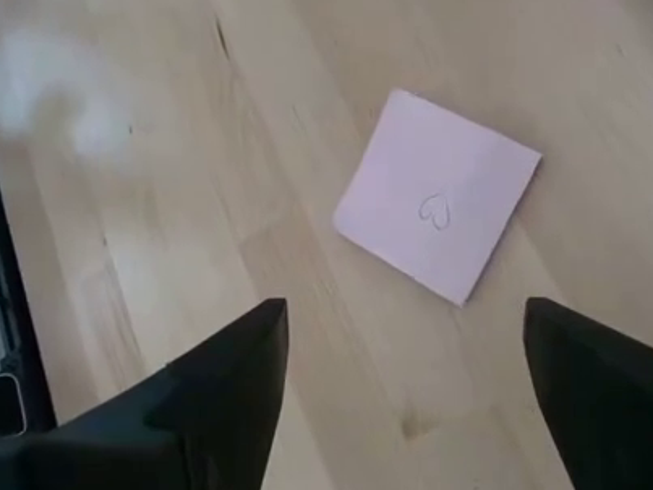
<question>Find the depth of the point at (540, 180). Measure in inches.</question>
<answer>8.7</answer>
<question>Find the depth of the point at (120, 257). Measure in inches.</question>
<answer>13.7</answer>
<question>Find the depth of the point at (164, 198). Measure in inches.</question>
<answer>13.1</answer>
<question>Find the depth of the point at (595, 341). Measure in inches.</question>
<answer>3.1</answer>
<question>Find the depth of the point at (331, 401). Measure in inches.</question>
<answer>10.3</answer>
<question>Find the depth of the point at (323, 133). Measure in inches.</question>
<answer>10.9</answer>
